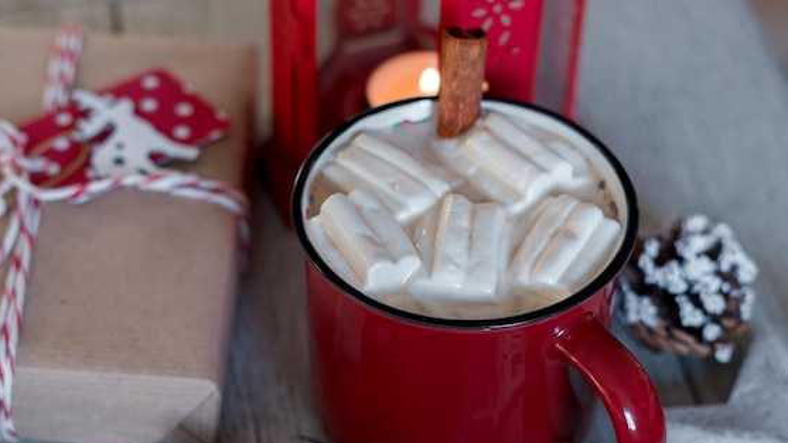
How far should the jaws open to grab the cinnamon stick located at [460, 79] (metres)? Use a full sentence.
A grasp on the cinnamon stick located at [460, 79] requires a jaw opening of about 0.012 metres.

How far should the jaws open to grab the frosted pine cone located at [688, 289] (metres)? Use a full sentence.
A grasp on the frosted pine cone located at [688, 289] requires a jaw opening of about 0.039 metres.

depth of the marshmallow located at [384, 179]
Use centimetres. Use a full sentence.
The camera is separated from the marshmallow located at [384, 179] by 47.6 centimetres.

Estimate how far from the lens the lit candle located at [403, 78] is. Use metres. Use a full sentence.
The distance between the lens and the lit candle located at [403, 78] is 0.554 metres.

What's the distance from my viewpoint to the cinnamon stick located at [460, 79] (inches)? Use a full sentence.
Along the camera's viewing axis, the cinnamon stick located at [460, 79] is 19.0 inches out.

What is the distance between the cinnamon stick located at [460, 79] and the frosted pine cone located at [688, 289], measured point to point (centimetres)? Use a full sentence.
Measured point to point, the cinnamon stick located at [460, 79] and the frosted pine cone located at [688, 289] are 9.1 centimetres apart.

